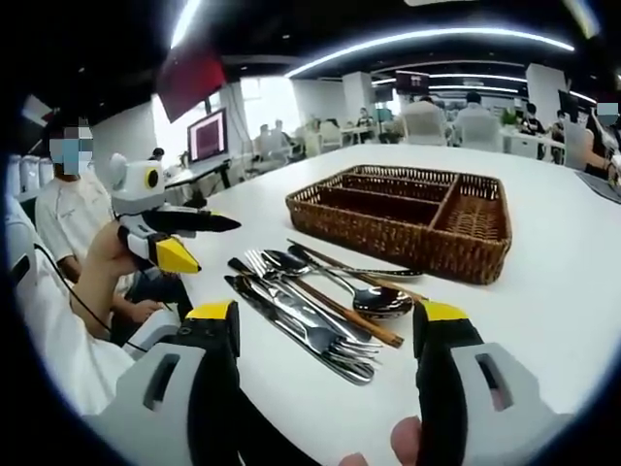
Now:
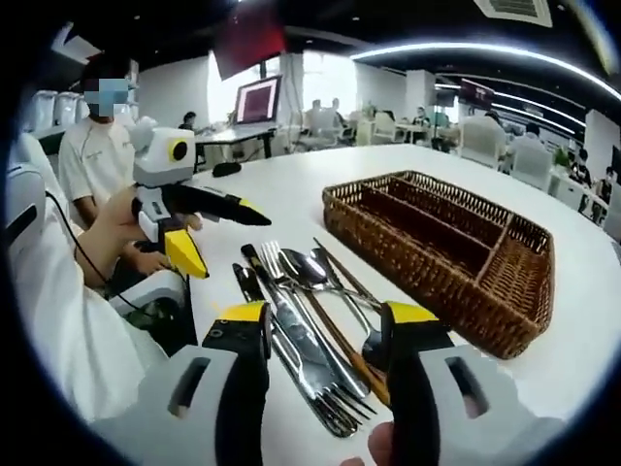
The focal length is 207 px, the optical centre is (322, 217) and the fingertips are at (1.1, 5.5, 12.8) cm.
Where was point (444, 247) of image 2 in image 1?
[401, 215]
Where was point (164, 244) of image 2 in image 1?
[156, 254]
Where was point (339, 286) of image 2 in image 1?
[318, 267]
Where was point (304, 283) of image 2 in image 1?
[289, 271]
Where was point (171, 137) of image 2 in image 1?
[144, 166]
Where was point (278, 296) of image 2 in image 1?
[271, 288]
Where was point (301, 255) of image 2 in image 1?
[280, 253]
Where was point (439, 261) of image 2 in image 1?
[394, 221]
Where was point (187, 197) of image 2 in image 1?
[165, 220]
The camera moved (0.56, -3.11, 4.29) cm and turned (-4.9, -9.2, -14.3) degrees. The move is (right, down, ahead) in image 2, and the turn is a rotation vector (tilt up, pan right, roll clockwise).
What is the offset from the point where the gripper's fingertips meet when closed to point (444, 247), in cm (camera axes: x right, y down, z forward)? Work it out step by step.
Match in image 1: (401, 215)
Lens distortion: too large to triangulate
Depth by eye ≈ 23.7 cm
Right of the camera ≈ 16.3 cm
Down from the camera ≈ 3.9 cm
Offset = (right, down, depth) - fingertips = (16.3, 3.9, 23.7) - (1.1, 5.5, 12.8) = (15.2, -1.6, 10.9) cm
Between the fingers? no
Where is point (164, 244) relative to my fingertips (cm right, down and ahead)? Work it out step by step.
Match in image 1: (156, 254)
Lens distortion: large, but it has little effect on this depth
With the camera's turn undone = (156, 254) rotated by (4.9, 9.2, 14.3) degrees = (204, 200)
Parallax in y = 200 - 244 = -44 px
Pixels from centre = 200 - 217 = -17 px
Depth = (focal length * move down - pixels from centre * move ahead) / parallax = (207 * (-3.11) - (-17) * 4.29) / (-44) = (-643.77 - (-72.93)) / (-44) = -570.84 / (-44) = 13.0 cm
Right of the camera ≈ -12.8 cm
Down from the camera ≈ 2.2 cm
Offset = (right, down, depth) - fingertips = (-12.8, 2.2, 13.0) - (1.1, 5.5, 12.8) = (-13.9, -3.3, 0.2) cm
Between the fingers? no
